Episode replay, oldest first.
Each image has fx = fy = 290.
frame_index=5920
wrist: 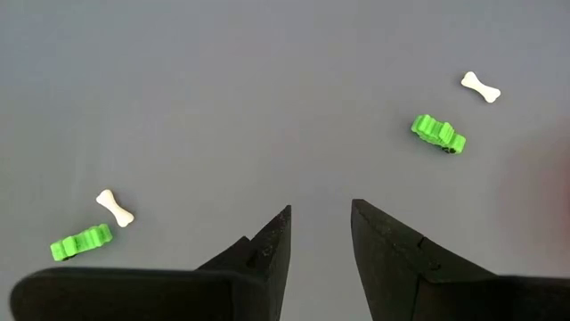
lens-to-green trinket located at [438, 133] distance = 17.2 cm
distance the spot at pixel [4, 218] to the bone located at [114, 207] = 6.9 cm
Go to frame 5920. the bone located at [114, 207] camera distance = 17.3 cm
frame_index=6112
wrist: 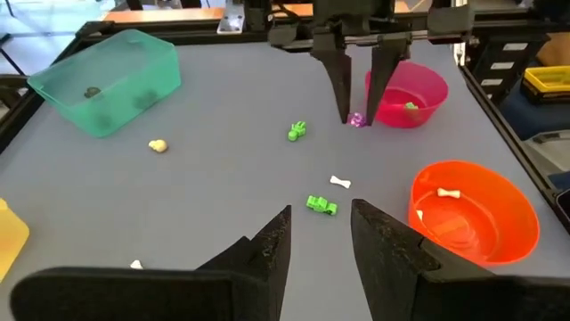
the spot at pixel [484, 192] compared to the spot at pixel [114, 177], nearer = The spot at pixel [484, 192]
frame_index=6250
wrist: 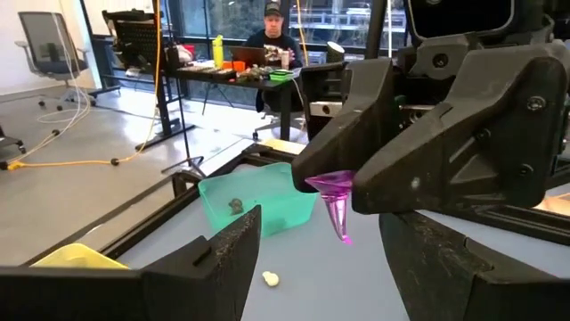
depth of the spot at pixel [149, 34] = 215.3 cm
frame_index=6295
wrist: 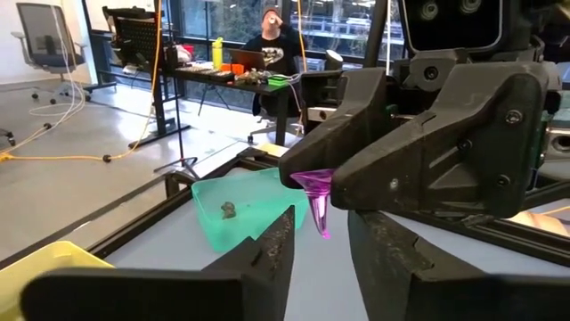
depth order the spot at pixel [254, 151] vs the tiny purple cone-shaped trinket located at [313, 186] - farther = The spot at pixel [254, 151]
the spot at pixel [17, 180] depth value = 210.4 cm
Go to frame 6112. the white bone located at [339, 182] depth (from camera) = 36.0 cm
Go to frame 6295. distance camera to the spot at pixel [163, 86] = 285.2 cm
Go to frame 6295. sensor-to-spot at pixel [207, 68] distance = 242.3 cm
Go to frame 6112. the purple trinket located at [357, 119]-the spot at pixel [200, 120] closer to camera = The purple trinket located at [357, 119]
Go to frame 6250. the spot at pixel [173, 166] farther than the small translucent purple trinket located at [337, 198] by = 242.6 cm
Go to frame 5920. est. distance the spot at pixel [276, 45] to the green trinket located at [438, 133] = 11.5 cm
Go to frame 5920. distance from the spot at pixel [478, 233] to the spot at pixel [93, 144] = 25.2 cm
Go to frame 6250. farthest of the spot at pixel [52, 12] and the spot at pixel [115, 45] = The spot at pixel [52, 12]
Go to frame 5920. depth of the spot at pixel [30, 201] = 17.6 cm
